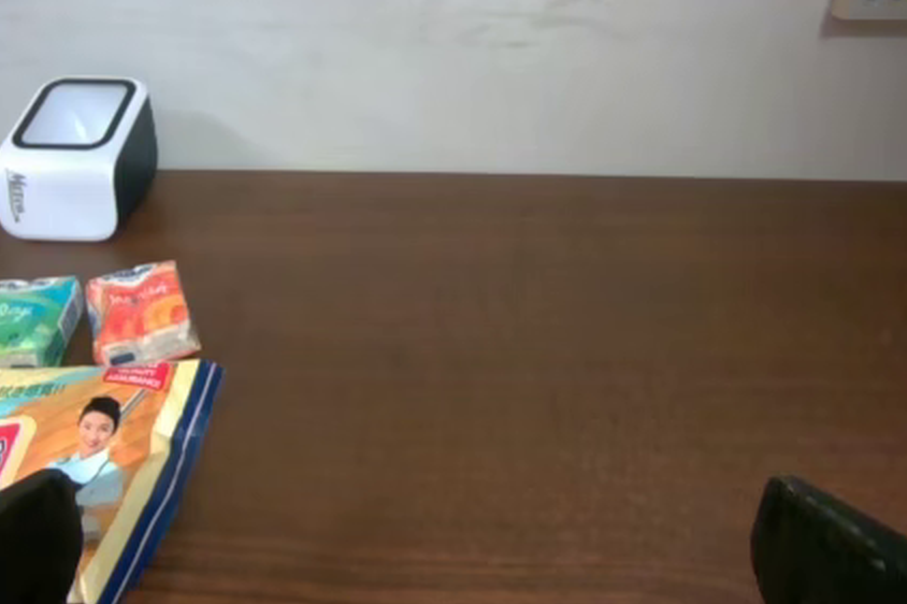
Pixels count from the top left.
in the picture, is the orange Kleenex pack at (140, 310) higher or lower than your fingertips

higher

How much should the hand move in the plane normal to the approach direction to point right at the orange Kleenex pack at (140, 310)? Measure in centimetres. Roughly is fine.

left: 15 cm, down: 12 cm

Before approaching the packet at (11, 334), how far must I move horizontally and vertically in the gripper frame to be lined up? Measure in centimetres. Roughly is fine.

left: 21 cm, down: 12 cm

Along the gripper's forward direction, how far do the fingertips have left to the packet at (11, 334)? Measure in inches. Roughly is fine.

9 in

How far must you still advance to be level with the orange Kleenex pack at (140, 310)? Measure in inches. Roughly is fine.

10 in

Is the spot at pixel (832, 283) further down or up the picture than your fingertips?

up

